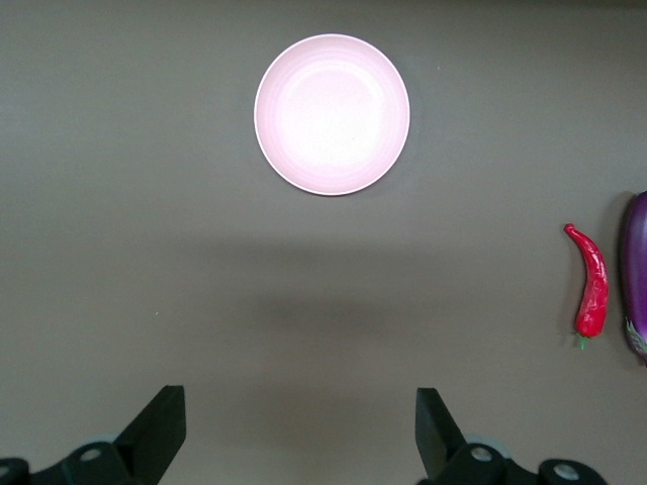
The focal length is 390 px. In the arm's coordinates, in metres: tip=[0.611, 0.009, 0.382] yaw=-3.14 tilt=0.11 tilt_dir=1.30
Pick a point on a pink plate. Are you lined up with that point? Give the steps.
Pink plate: pixel (331, 108)
Spot straight below the gripper: (327, 238)
Offset right in the picture ≈ 0.007 m
Offset up in the picture ≈ 0.173 m
Picture right, in the arm's axes = (cos(yaw), sin(yaw)) = (cos(-3.14), sin(-3.14)) = (-1.000, -0.002)
Picture up, in the arm's axes = (-sin(yaw), cos(yaw)) = (0.002, -1.000)
Move = offset right × picture right + offset up × picture up = 0.007 × (-1.000, -0.002) + 0.173 × (0.002, -1.000) = (-0.007, -0.173) m
New position = tip + move = (0.611, 0.009) + (-0.007, -0.173) = (0.604, -0.164) m
Distance to move = √((-0.007)² + (-0.173)²) = 0.173 m
Lined up (within 0.02 m)? 0.173 ≥ 0.02, so no
